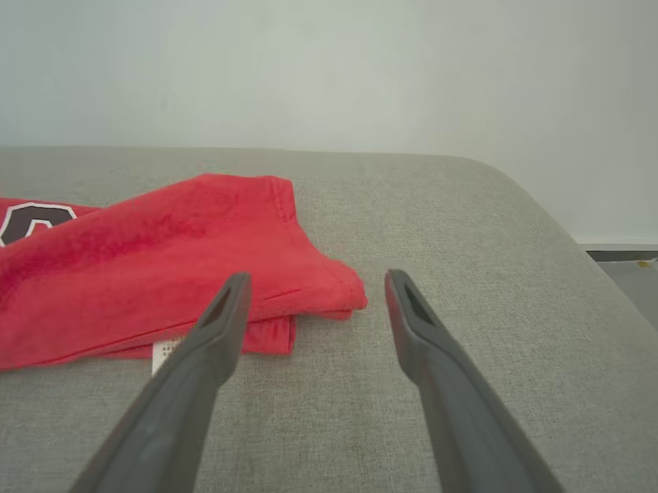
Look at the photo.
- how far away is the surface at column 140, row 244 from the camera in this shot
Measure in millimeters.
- That's 219 mm.
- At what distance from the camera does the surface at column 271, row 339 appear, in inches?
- It's roughly 7.5 in from the lens.
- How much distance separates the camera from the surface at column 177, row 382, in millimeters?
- Somewhere near 68 mm.
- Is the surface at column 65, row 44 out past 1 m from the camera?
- no
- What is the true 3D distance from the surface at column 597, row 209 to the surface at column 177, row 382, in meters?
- approx 0.943 m
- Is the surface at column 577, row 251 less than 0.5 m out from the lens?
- yes
